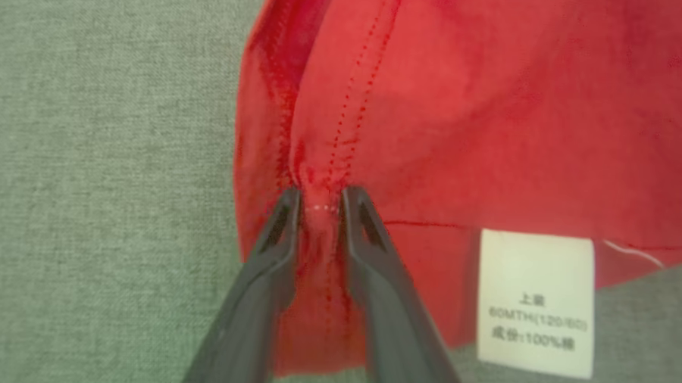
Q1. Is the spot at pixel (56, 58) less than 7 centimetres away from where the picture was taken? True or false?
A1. false

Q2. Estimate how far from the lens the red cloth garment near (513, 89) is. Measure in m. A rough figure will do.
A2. 0.11 metres

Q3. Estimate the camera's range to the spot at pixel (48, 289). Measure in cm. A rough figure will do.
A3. 10 centimetres

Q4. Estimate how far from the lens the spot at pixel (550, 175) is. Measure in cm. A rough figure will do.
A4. 11 centimetres

